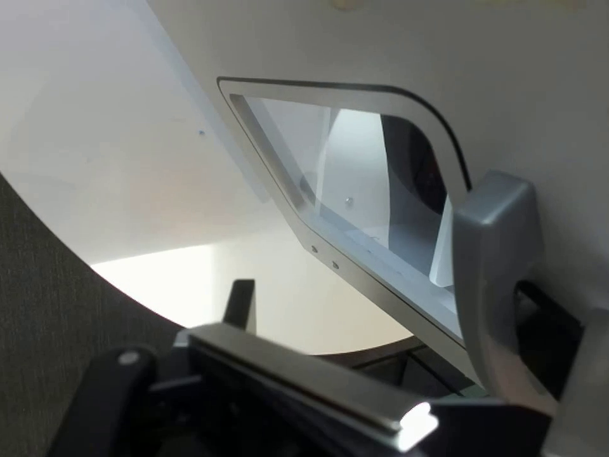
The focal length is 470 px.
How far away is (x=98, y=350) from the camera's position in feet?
4.034

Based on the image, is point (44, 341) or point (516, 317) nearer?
point (516, 317)

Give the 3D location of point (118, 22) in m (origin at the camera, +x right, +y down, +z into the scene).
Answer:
(-0.137, -0.152, 0.343)

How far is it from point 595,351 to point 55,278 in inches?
46.63

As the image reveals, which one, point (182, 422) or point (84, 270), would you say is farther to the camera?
point (84, 270)

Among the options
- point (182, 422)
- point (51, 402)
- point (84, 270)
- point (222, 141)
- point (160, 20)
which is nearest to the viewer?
point (182, 422)

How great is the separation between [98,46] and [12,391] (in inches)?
45.14

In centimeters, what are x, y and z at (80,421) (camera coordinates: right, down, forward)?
(-4.4, 3.8, 9.1)

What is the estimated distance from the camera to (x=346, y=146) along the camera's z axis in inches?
15.67

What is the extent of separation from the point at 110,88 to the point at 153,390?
31.3cm

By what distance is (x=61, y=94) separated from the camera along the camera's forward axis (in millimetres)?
343

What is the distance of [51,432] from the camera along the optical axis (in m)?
1.265

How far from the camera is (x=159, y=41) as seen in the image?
36.4cm

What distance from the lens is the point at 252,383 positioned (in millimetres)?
96

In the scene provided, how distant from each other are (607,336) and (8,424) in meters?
1.456

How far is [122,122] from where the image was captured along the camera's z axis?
1.232 feet

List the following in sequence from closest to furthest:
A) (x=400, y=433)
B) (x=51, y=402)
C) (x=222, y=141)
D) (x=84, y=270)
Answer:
(x=400, y=433) < (x=222, y=141) < (x=84, y=270) < (x=51, y=402)

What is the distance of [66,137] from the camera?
358 mm

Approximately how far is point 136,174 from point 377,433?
36.8 cm

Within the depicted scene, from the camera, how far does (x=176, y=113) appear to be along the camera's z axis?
39.7 centimetres

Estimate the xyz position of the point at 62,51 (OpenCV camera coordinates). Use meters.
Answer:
(-0.174, -0.127, 0.331)

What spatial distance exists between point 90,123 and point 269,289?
259 mm

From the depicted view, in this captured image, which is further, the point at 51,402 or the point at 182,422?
the point at 51,402
